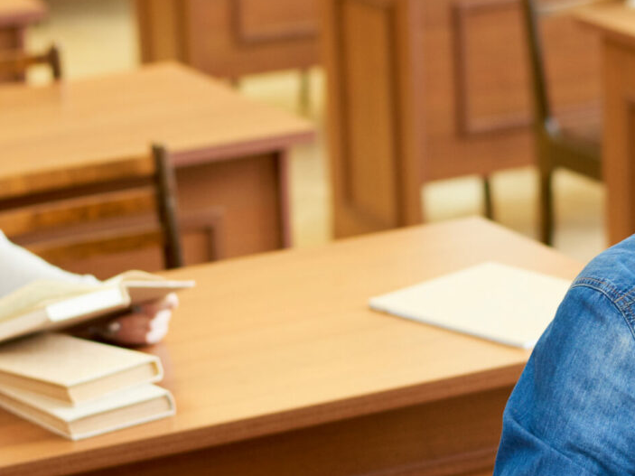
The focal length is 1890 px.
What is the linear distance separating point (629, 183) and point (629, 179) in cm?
1

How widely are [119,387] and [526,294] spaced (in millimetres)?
608

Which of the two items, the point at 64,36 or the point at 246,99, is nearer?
the point at 246,99

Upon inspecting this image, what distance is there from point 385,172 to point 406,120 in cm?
19

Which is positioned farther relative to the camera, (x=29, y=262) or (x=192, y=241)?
(x=192, y=241)

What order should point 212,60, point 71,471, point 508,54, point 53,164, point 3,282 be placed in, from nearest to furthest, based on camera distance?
point 71,471
point 3,282
point 53,164
point 508,54
point 212,60

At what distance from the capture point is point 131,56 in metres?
7.09

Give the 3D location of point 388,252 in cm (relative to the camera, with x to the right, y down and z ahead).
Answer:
(10, 2, 278)

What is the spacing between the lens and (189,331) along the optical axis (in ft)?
8.25

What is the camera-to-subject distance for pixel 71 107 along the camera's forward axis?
12.1ft

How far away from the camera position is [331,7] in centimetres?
503

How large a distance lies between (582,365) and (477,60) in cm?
332

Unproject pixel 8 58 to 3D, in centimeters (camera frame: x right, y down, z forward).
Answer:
(-60, -35, 373)

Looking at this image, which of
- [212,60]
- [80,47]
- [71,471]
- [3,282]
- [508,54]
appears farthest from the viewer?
[80,47]

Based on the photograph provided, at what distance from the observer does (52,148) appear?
11.2 feet

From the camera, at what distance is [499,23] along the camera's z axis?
15.8 feet

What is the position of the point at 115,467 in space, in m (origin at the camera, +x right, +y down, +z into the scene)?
(-0.24, 0.27, 2.28)

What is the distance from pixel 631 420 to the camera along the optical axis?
155 centimetres

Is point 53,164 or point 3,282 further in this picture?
point 53,164

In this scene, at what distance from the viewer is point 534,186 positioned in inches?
217

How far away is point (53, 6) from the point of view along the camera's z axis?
7963mm

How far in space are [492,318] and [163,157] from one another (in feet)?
2.32

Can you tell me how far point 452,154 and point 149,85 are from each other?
123cm
